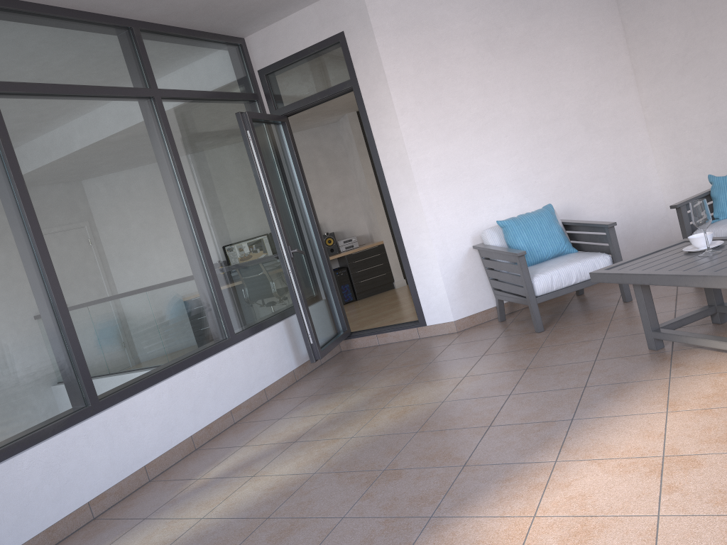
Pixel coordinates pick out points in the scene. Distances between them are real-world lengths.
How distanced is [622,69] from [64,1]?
14.7 feet

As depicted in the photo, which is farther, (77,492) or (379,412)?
(379,412)

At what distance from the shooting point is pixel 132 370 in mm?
3843

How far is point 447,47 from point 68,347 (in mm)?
3616

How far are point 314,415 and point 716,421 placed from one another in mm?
2357

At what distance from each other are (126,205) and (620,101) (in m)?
4.24

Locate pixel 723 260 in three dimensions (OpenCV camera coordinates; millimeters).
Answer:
(1733, -56, 3034)

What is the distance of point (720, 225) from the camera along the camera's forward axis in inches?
169

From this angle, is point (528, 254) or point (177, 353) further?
point (528, 254)

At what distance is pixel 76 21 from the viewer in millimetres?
4003

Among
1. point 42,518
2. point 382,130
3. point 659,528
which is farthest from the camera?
point 382,130

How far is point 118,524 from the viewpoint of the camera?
10.5 ft

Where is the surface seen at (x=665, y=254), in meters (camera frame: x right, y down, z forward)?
(1.71, -0.10, 3.56)

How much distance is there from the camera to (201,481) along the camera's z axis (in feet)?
11.4

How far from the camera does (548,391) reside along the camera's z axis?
331cm

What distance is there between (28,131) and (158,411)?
1.80 metres

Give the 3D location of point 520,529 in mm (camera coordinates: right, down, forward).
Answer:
(533, 872, 2133)

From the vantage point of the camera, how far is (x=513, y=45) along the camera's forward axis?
17.3 ft

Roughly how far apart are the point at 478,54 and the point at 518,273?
195 cm

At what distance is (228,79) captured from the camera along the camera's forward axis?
5.23m

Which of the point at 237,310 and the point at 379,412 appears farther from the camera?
the point at 237,310

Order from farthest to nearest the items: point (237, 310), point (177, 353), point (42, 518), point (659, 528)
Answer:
point (237, 310) > point (177, 353) > point (42, 518) > point (659, 528)

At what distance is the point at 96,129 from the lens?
3975mm
